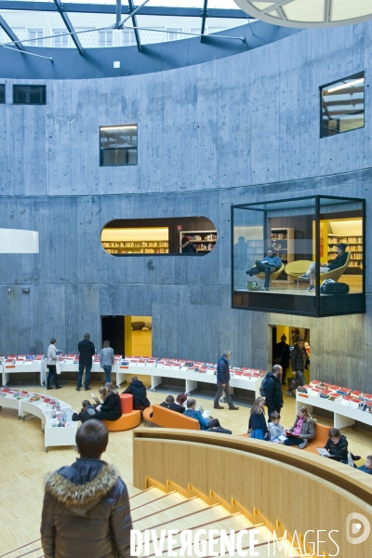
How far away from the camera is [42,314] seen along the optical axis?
15.4 m

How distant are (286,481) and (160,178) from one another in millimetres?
10796

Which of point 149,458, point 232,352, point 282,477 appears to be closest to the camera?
point 282,477

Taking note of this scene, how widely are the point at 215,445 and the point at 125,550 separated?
414 centimetres

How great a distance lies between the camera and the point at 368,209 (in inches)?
423

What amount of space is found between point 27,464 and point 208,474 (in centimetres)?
402

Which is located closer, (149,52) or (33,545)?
(33,545)

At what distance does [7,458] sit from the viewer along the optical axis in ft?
31.0

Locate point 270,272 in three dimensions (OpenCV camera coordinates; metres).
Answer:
(1.83, -0.13, 11.17)

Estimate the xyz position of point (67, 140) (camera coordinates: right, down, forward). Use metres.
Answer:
(-3.52, -4.10, 15.23)

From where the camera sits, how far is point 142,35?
15.7m

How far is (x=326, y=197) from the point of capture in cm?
1008

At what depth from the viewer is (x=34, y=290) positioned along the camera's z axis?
15406 millimetres

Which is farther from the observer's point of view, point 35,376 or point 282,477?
point 35,376

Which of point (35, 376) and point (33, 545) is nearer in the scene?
point (33, 545)

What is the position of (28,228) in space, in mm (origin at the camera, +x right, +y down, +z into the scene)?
(-4726, -1520, 15398)

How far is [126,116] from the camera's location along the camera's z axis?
591 inches

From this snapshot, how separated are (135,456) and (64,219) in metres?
9.03

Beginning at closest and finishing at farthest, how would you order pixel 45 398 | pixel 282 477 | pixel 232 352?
pixel 282 477 < pixel 45 398 < pixel 232 352

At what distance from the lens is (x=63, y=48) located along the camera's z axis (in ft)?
51.5

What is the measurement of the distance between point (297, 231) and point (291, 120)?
3.40 metres

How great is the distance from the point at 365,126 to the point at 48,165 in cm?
904

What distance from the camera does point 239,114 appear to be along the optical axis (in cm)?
1344
